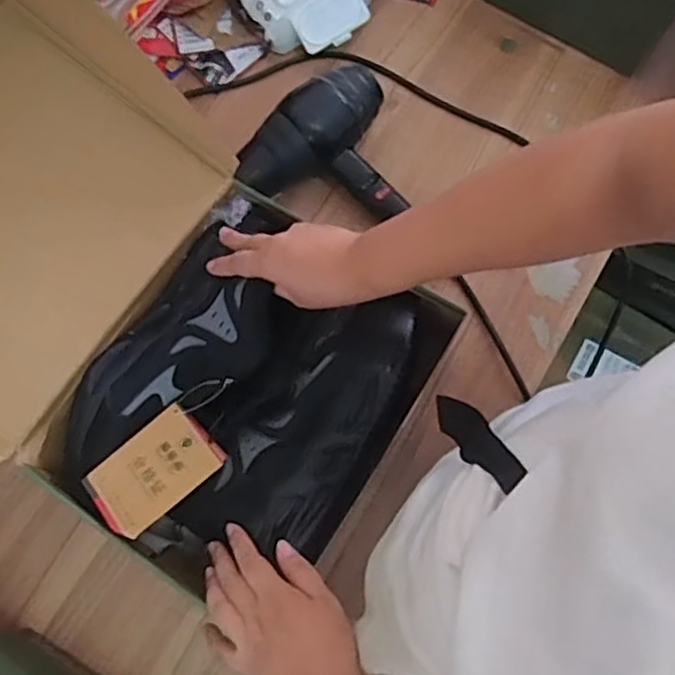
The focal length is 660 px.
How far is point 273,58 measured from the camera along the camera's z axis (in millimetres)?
785

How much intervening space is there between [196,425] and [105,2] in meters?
0.489

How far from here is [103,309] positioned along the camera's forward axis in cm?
59.9

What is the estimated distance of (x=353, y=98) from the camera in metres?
0.682

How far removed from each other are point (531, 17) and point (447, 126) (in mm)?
170

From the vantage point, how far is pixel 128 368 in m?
0.572

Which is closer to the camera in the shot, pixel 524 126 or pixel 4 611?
pixel 4 611

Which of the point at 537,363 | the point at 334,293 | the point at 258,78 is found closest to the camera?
the point at 334,293

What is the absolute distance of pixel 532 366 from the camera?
696 millimetres

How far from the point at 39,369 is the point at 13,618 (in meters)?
0.242

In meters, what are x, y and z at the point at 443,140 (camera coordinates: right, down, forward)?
(0.122, -0.230, 0.763)

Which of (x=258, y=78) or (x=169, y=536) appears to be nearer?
(x=169, y=536)

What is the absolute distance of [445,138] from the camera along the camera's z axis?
2.505ft

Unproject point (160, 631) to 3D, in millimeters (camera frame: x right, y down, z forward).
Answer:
(-170, 279, 631)

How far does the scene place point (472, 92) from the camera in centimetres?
77.4

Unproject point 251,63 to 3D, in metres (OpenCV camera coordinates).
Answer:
(-0.106, -0.334, 0.788)

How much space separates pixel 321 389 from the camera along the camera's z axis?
22.48 inches

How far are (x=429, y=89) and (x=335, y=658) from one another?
0.612m

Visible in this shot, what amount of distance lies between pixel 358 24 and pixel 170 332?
0.445 metres

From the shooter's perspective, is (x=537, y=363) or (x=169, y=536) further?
(x=537, y=363)

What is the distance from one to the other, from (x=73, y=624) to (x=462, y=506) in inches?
16.80

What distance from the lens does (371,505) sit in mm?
652

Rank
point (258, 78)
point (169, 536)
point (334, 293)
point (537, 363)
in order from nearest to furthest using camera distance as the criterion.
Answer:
point (334, 293)
point (169, 536)
point (537, 363)
point (258, 78)
